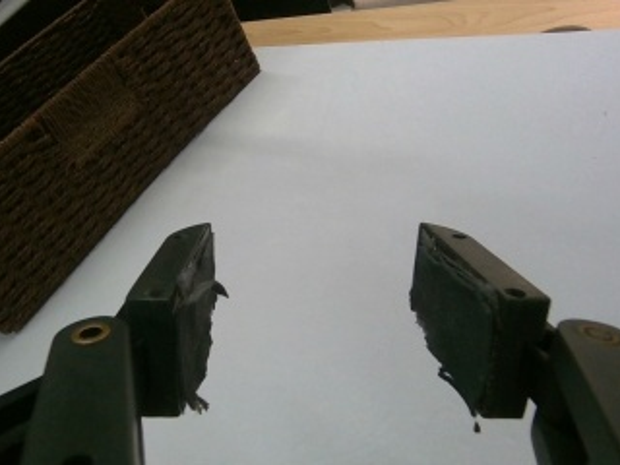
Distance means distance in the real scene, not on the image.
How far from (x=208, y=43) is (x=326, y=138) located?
0.547 ft

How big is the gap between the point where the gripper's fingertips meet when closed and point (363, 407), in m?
0.143

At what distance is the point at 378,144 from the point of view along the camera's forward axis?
339mm

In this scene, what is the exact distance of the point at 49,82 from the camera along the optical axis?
0.526 m

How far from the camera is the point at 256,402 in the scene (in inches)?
9.62

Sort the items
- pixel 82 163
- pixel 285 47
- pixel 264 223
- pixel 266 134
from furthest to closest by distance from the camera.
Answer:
pixel 285 47 > pixel 266 134 > pixel 82 163 > pixel 264 223

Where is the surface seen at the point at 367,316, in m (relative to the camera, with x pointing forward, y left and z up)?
(0.254, -0.033, -0.050)

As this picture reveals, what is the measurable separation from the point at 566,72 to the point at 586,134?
0.066 metres

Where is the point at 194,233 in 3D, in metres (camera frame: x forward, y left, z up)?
(0.101, 0.028, 0.000)

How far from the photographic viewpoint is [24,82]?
504 mm

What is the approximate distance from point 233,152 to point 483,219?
0.235 m

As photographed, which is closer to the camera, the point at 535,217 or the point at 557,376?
the point at 557,376

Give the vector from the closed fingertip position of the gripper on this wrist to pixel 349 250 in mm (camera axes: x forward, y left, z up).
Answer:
(174, -26, -6)

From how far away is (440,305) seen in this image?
0.091m

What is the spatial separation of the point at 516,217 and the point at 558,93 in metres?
0.112

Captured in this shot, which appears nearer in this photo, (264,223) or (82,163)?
(264,223)

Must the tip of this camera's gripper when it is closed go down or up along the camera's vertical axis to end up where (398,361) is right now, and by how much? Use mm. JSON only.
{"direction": "down", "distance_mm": 63}

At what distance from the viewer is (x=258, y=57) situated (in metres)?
0.500

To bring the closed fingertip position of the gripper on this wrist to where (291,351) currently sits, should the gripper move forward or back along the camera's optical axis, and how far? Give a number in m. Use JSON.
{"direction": "forward", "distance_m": 0.143}

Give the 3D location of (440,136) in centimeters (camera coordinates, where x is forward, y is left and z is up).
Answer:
(32.1, -9.6, 7.1)

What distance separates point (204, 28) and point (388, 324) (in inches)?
13.23

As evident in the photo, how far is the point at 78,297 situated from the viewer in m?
0.353

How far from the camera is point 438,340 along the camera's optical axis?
9.2 cm

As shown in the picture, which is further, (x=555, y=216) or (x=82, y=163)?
(x=82, y=163)

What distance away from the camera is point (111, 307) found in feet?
1.089

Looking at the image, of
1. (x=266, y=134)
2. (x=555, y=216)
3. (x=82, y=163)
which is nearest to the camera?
(x=555, y=216)

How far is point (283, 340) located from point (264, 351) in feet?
0.047
